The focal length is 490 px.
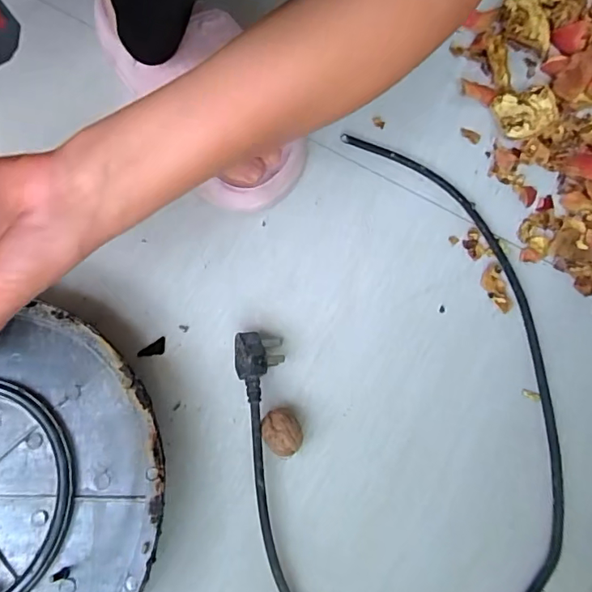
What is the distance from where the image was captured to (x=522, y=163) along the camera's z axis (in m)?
0.460

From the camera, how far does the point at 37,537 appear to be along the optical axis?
1.053ft

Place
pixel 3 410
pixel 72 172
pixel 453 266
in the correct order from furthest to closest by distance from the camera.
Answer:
pixel 453 266 → pixel 3 410 → pixel 72 172

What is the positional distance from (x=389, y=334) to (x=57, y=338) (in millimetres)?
261

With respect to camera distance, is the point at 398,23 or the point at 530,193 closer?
the point at 398,23

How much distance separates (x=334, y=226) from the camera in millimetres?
433

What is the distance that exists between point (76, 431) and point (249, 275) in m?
0.179

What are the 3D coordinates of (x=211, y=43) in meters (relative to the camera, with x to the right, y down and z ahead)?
(-0.067, -0.201, 0.387)

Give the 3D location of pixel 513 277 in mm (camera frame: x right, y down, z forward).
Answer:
(183, -16, 428)

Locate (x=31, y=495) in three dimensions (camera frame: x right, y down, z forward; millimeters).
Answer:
(-181, 136, 328)

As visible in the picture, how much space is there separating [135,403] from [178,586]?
0.135 metres

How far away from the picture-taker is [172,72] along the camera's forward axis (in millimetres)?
384

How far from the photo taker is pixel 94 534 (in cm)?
32.3

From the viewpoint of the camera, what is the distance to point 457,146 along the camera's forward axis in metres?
0.467

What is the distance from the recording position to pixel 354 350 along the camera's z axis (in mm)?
404

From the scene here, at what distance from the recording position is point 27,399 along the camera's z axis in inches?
13.64

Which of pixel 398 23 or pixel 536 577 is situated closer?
pixel 398 23

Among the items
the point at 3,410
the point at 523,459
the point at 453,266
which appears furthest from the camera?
the point at 453,266

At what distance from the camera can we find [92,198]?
0.252m

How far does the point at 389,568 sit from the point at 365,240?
255mm

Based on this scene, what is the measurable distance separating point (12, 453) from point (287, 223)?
0.905 feet

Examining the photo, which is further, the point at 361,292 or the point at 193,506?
the point at 361,292

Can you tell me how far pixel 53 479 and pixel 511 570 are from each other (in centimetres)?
32.4
